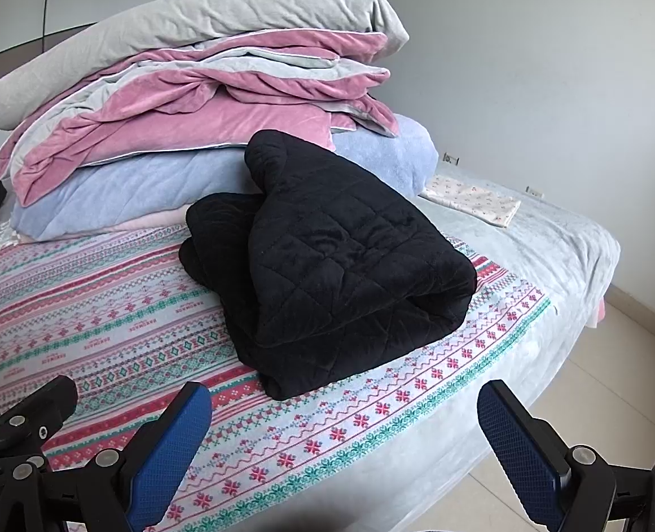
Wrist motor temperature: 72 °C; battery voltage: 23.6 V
Distance from camera: which is greater, the small floral cloth near column 474, row 198 or the patterned bedspread near column 91, row 308?
=> the small floral cloth
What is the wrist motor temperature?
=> 72 °C
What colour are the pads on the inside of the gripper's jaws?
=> Blue
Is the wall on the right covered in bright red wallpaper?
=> No, it's a plain pale grey wall.
Is the gap between the camera and point column 163, row 176 smaller than 900 millimetres?
=> yep
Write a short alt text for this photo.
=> A robot gripper faces a bed with a dark folded quilted item on a patterned cover and a pile of bedding behind it.
Which sits closer to the camera, point column 95, row 106 or the black quilted garment near column 339, row 263, in this frame?
=> the black quilted garment near column 339, row 263
